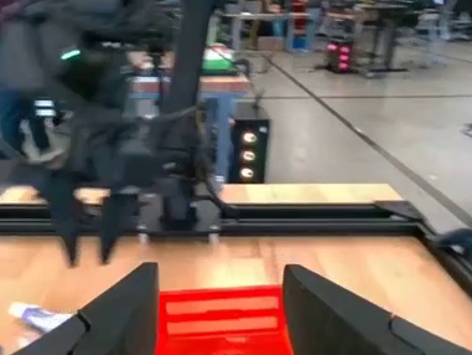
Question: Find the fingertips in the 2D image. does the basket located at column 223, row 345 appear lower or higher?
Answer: lower

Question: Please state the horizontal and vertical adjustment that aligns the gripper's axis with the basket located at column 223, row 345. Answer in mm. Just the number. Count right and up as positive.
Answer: 27, -223

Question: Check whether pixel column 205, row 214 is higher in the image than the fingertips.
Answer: yes

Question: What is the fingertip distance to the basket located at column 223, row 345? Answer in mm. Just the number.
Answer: 336

